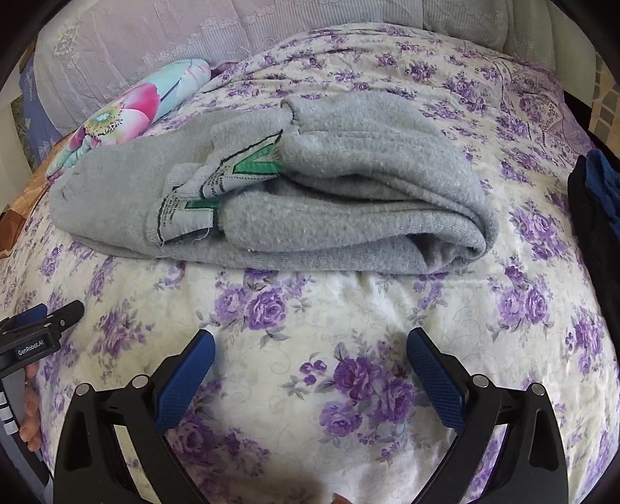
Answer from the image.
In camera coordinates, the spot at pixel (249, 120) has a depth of 13.4 cm.
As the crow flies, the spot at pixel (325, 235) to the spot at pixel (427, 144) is 6.9 cm.
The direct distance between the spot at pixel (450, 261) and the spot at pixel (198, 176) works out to 14.9 cm.
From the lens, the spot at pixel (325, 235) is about 9.2 cm away.
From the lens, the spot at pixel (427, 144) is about 9.5 cm away.
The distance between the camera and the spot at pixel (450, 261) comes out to 11.0 cm.
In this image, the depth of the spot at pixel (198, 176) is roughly 12.2 cm.
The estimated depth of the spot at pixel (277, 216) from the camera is 9.7 cm.
